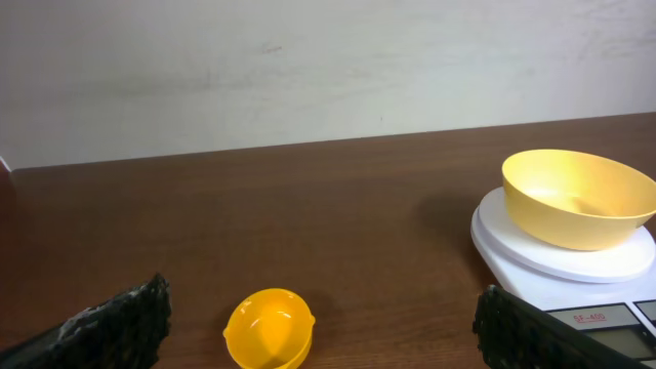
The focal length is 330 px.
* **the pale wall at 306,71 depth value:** 560 mm
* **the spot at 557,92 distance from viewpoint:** 604 mm
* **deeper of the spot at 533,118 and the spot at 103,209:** the spot at 533,118
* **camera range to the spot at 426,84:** 583 mm
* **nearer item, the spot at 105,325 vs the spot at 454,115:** the spot at 105,325
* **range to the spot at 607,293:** 263 mm
